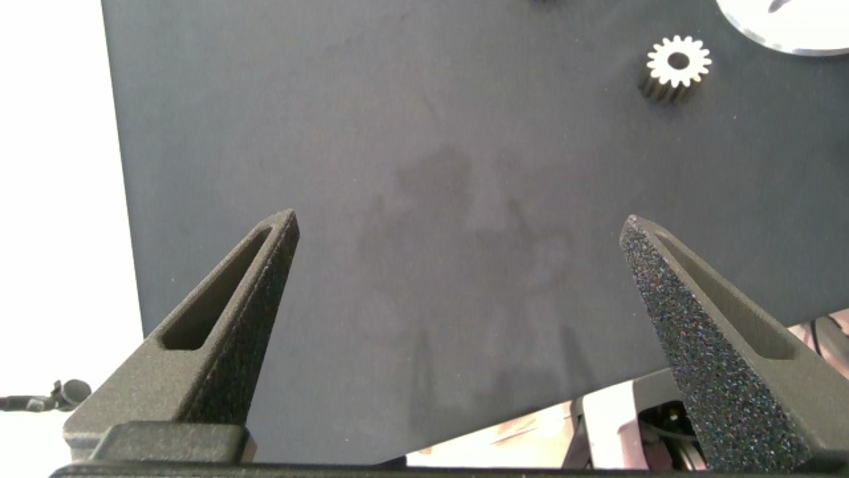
Does a 57 mm opening suffice to grasp the gear at [677, 67] across its width? (yes/no)
=> yes
Please report the distance between the lens and the gear at [677, 67]. (Unit: millimetres)
=> 312 mm
